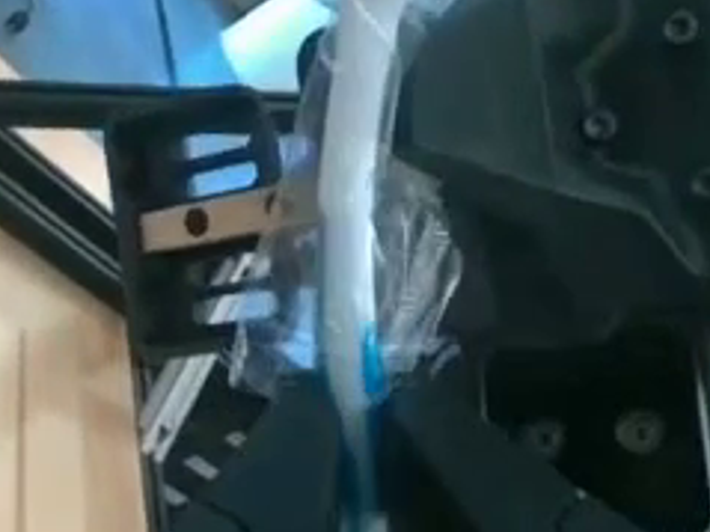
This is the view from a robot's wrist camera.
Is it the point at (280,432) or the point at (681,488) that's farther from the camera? the point at (681,488)
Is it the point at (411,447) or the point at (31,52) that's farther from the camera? the point at (31,52)
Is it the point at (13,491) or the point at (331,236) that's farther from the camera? the point at (13,491)
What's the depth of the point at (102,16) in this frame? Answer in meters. roughly 3.572m
